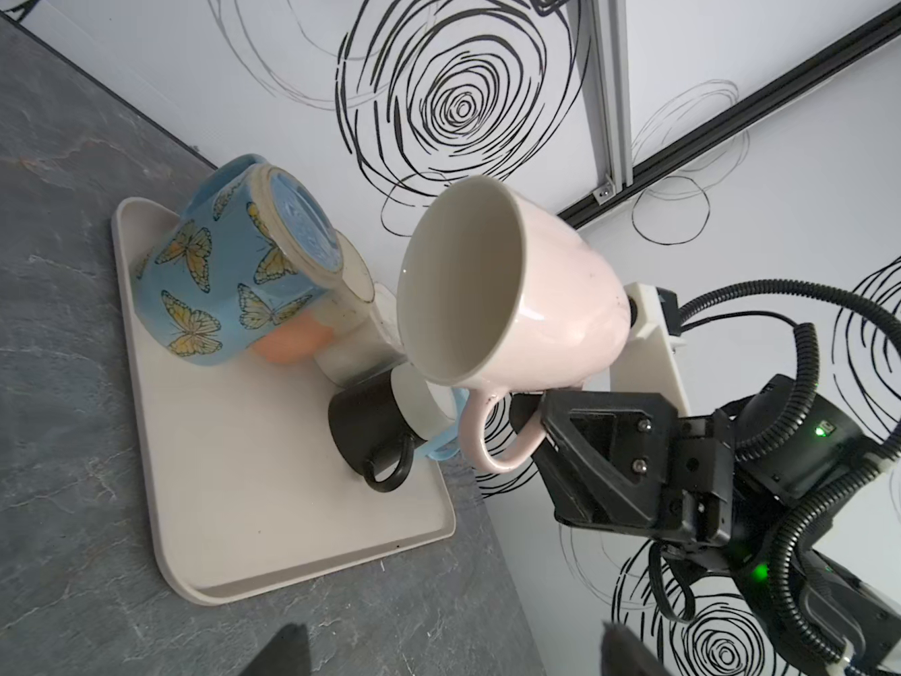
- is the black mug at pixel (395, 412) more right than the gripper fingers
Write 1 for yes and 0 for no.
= 0
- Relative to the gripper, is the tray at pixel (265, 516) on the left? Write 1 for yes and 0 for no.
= 1
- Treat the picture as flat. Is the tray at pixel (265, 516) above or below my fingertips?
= above
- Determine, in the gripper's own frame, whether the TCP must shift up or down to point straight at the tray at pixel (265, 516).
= down
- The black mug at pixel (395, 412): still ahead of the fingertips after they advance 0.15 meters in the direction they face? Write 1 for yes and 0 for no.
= 1
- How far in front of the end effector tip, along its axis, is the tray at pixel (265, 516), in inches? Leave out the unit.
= 7.2
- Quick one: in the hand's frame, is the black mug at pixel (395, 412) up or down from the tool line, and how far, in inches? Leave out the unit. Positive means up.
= -4.7
